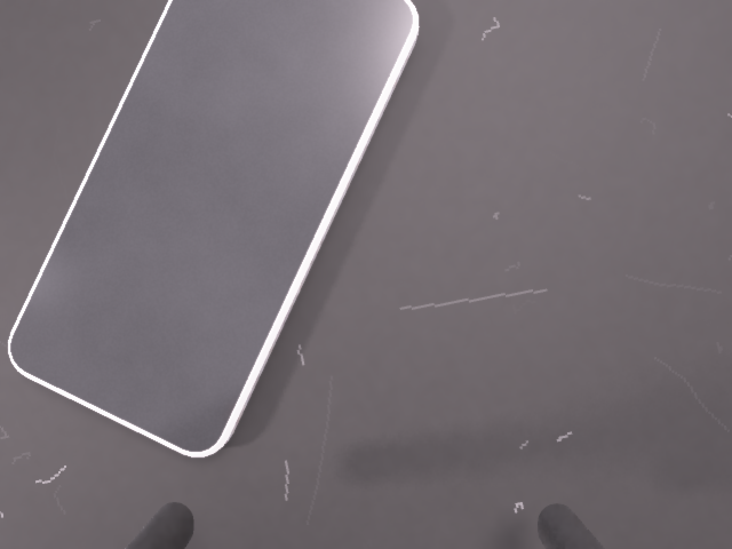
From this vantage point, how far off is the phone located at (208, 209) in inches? 6.3
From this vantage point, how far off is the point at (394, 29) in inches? 6.3
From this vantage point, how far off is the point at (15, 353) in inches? 6.3
